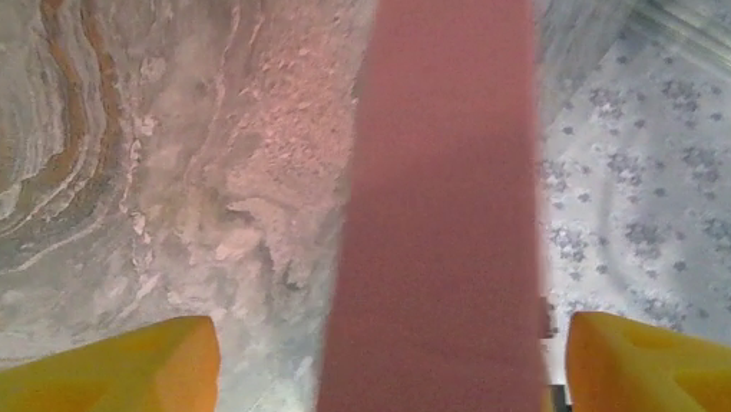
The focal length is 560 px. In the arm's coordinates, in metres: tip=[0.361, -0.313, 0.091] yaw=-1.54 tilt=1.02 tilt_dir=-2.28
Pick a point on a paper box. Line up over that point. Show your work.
Paper box: at (439, 220)
Going straight down, the gripper lands at: (119, 109)
Gap right in the picture ≈ 0.016 m
Gap up in the picture ≈ 0.022 m (as if seen from straight overhead; perspective puts the point's pixel below the landing spot)
Picture right, in the arm's axes = (cos(yaw), sin(yaw)) = (cos(-1.54), sin(-1.54)) = (0.031, -1.000)
Picture up, in the arm's axes = (-sin(yaw), cos(yaw)) = (1.000, 0.031)
Move = gap right × picture right + gap up × picture up = 0.016 × (0.031, -1.000) + 0.022 × (1.000, 0.031) = (0.022, -0.015) m
New position = tip + move = (0.361, -0.313) + (0.022, -0.015) = (0.383, -0.328) m
Length of the move = √(0.022² + (-0.015)²) = 0.027 m
Lined up to begin with (within 0.02 m)? 0.027 ≥ 0.02, so no
